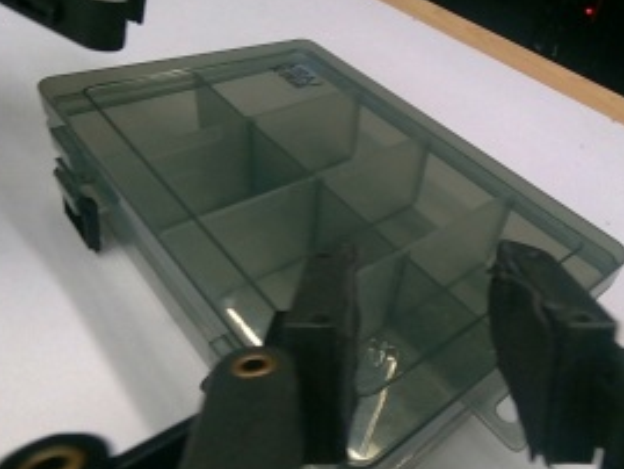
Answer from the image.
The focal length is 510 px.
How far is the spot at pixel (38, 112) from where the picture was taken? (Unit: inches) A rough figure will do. About 12 in.
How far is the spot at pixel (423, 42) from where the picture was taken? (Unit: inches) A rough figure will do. About 16 in.
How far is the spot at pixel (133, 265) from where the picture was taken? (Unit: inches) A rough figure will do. About 8 in.
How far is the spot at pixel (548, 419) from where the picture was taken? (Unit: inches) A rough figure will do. About 3 in.
